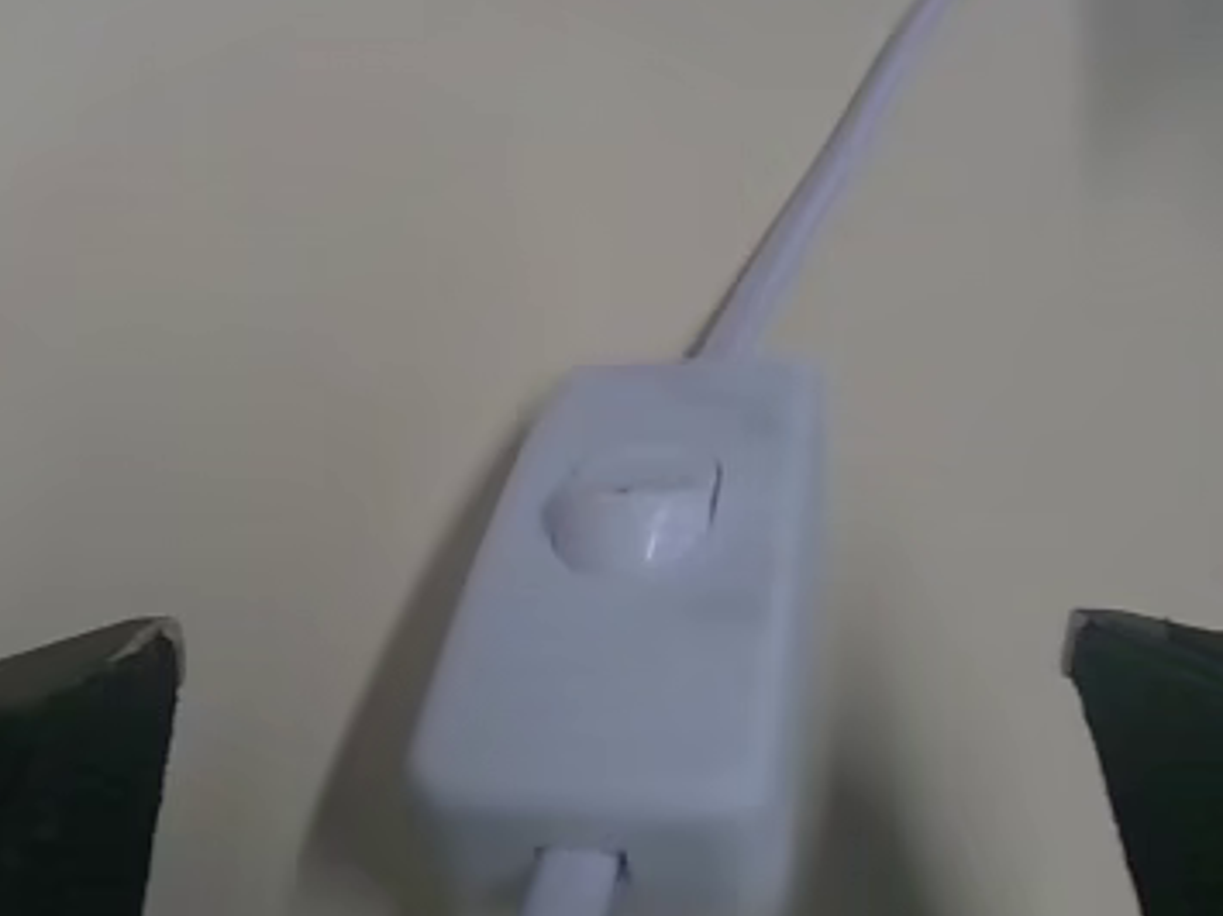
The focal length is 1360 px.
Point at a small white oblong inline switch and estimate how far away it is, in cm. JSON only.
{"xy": [635, 511], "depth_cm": 10.6}
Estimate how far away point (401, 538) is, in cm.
13.0
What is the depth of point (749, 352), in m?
0.149
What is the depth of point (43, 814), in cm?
7.4
